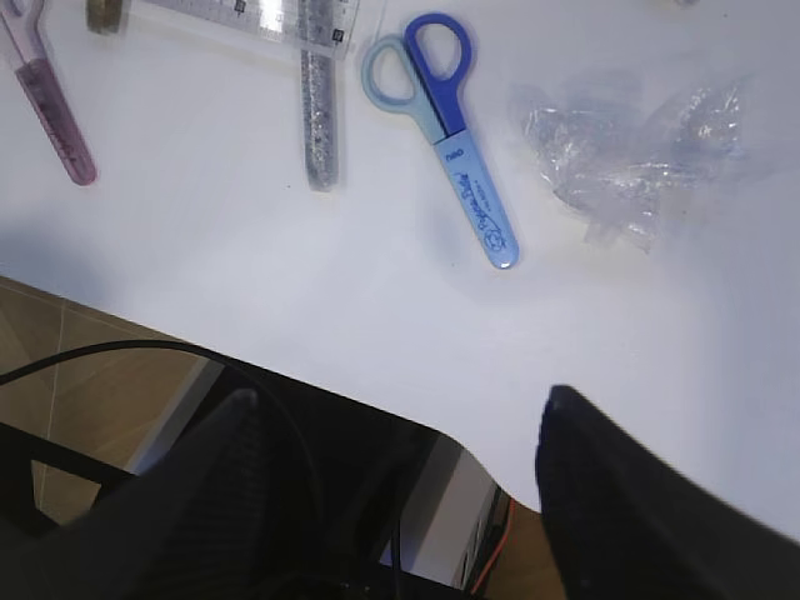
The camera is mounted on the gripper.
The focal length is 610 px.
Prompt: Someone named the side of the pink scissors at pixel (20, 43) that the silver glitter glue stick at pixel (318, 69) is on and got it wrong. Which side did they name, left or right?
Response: left

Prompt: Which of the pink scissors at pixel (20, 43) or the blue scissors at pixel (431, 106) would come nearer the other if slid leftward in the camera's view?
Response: the blue scissors

